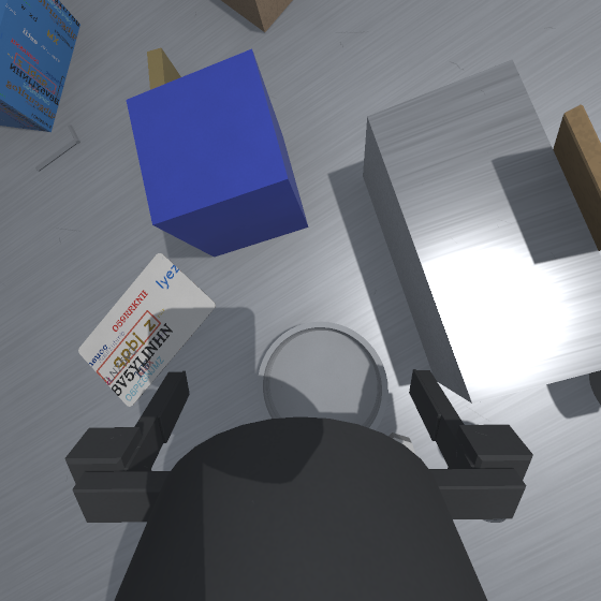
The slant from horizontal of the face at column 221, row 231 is 90 degrees.
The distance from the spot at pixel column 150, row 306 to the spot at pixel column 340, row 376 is 127 mm.
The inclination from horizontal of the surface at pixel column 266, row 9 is 90 degrees.
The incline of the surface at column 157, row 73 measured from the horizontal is 1 degree.
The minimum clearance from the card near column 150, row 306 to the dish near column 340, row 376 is 45 mm.
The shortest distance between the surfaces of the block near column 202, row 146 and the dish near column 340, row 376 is 56 mm.
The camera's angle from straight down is 11 degrees.
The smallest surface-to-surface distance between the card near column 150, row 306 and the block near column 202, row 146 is 21 mm.
